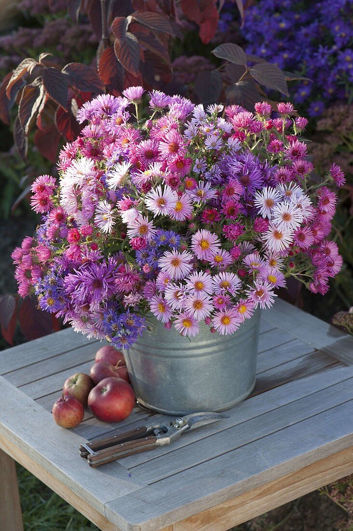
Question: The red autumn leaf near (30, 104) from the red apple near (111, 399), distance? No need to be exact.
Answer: About 53 cm

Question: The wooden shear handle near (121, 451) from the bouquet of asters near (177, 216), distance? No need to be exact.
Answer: About 34 cm

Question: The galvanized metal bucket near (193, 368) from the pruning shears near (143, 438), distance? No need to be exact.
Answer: About 12 cm

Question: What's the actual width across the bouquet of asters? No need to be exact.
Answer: About 44 cm

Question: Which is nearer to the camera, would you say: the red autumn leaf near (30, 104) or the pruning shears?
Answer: The pruning shears

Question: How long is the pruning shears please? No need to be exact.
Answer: About 21 cm

